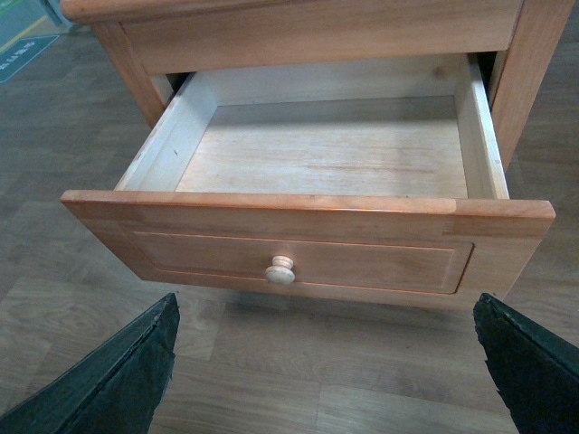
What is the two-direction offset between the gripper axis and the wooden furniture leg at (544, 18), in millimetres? 203 millimetres right / 67 millimetres up
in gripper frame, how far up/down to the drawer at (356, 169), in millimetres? 86 millimetres down
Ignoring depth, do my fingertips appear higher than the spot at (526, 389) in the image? yes
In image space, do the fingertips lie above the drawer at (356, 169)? no
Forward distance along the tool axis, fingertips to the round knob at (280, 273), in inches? 6.3 inches
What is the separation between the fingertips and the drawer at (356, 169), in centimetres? 33.2 centimetres
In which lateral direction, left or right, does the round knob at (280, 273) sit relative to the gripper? left
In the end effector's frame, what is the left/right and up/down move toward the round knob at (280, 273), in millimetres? 16 millimetres left / 117 millimetres down
